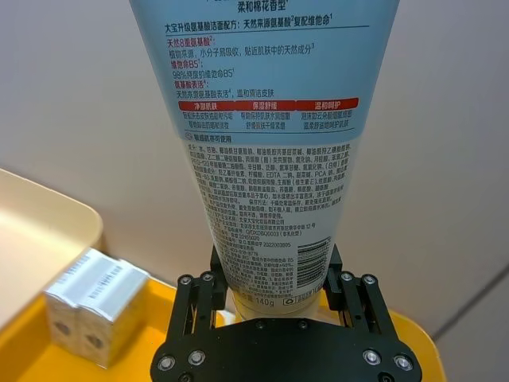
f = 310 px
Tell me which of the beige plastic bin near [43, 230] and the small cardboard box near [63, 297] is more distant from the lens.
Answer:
the beige plastic bin
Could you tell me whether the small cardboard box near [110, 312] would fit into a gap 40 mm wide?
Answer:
no
